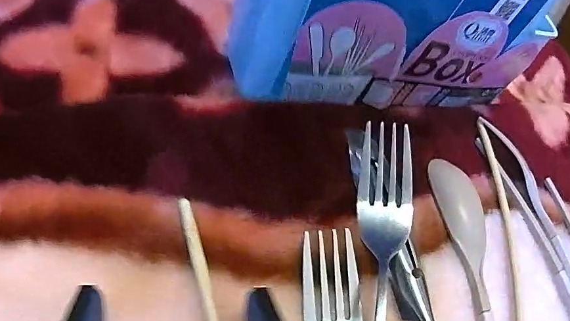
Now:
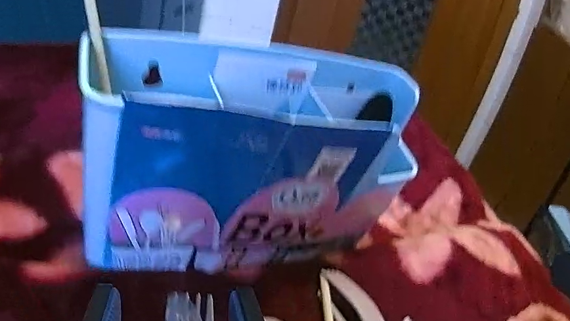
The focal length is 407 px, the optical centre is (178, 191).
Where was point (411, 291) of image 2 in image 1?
[546, 154]
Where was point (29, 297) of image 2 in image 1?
[192, 132]
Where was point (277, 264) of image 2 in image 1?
[434, 107]
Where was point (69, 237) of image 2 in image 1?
[215, 71]
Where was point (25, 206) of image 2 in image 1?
[158, 40]
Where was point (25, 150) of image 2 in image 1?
out of view
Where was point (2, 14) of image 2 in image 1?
out of view
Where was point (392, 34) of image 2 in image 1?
out of view
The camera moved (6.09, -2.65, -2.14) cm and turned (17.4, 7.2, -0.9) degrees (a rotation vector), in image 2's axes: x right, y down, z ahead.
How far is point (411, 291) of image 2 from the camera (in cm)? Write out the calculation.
Match in image 1: (546, 154)
Lens distortion: too large to triangulate
Depth by eye ≈ 22.6 cm
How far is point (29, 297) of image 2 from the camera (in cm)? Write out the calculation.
Match in image 1: (192, 132)
Lens distortion: too large to triangulate
Depth by eye ≈ 19.3 cm
